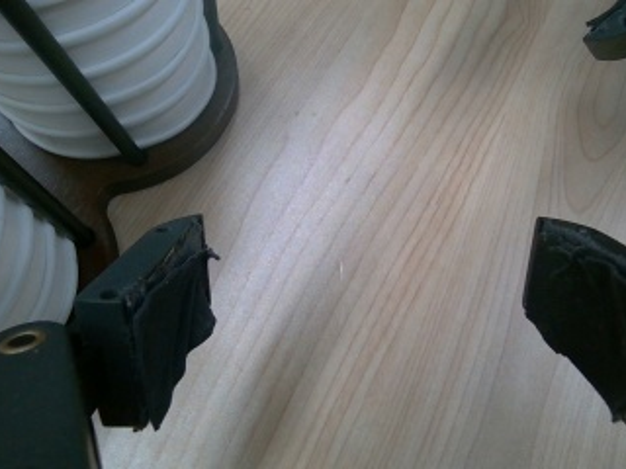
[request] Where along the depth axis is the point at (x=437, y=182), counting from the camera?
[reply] 18.6 cm
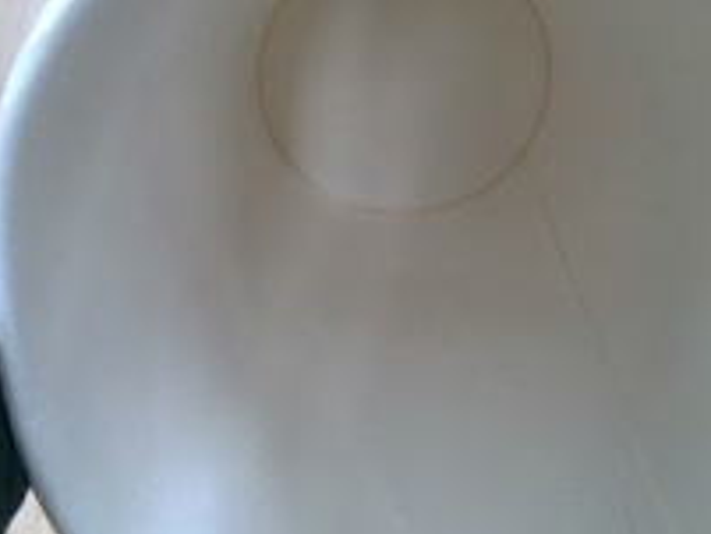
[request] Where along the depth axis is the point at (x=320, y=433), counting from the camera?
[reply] 10.2 cm
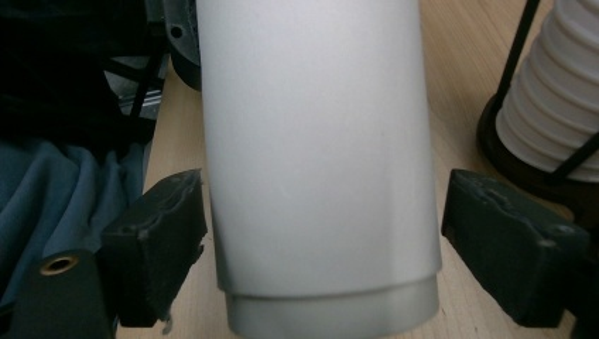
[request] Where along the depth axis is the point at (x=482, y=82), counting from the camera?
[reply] 25.9 cm
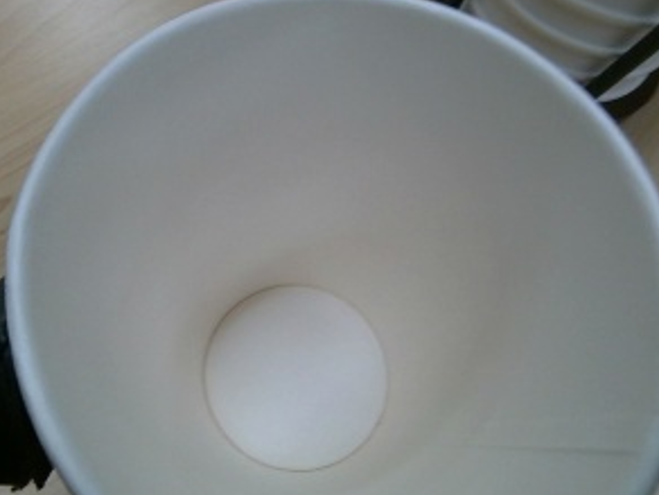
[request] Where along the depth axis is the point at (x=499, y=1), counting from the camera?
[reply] 18.9 cm
